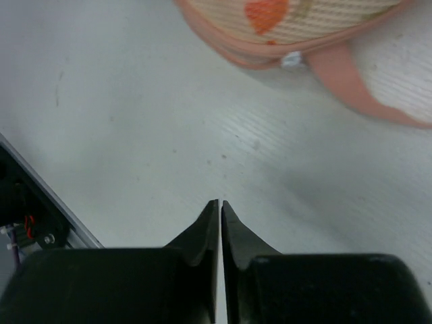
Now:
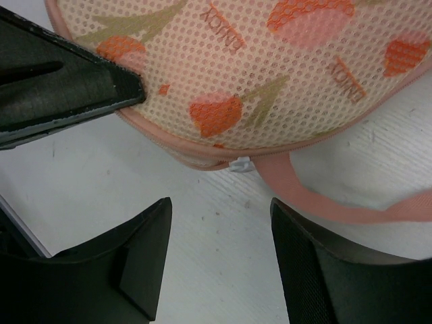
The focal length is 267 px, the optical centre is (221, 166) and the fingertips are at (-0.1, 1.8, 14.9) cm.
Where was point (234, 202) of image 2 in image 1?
[241, 143]
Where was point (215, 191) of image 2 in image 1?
[221, 132]
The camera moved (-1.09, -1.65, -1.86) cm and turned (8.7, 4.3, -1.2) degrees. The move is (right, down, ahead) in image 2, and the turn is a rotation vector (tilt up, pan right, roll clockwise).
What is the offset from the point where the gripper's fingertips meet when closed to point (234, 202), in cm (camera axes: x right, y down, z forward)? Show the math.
Same point in image 1: (241, 143)
Lens distortion: small
With the camera's turn undone = (241, 143) rotated by (-8.7, -4.3, 1.2) degrees = (221, 184)
Shift in y = 184 - 202 = -18 px
Pixels from centre = 184 - 166 = 18 px
Depth = (focal length · move down - pixels from centre · move ahead) / shift = (267 · (-1.65) - 18 · (-1.86)) / (-18) = (-440.55 - (-33.48)) / (-18) = -407.07 / (-18) = 22.6 cm
Right of the camera = (x - centre x) · depth / focal length = (234 - 221) · 22.6 / 267 = 1.1 cm
Down from the camera = (y - centre y) · depth / focal length = (202 - 166) · 22.6 / 267 = 3.0 cm
Offset = (right, down, depth) - fingertips = (1.1, 3.0, 22.6) - (-0.1, 1.8, 14.9) = (1.2, 1.2, 7.7) cm
If I closed now, would that point be between the fingertips? no
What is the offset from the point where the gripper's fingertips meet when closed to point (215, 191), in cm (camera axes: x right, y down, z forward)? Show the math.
Same point in image 1: (221, 132)
Lens distortion: small
With the camera's turn undone = (221, 132) rotated by (-8.7, -4.3, 1.2) degrees = (201, 173)
Shift in y = 173 - 191 = -18 px
Pixels from centre = 173 - 166 = 7 px
Depth = (focal length · move down - pixels from centre · move ahead) / shift = (267 · (-1.65) - 7 · (-1.86)) / (-18) = (-440.55 - (-13.02)) / (-18) = -427.53 / (-18) = 23.8 cm
Right of the camera = (x - centre x) · depth / focal length = (215 - 221) · 23.8 / 267 = -0.5 cm
Down from the camera = (y - centre y) · depth / focal length = (191 - 166) · 23.8 / 267 = 2.2 cm
Offset = (right, down, depth) - fingertips = (-0.5, 2.2, 23.8) - (-0.1, 1.8, 14.9) = (-0.4, 0.4, 8.9) cm
If I closed now, would that point be between the fingertips? no
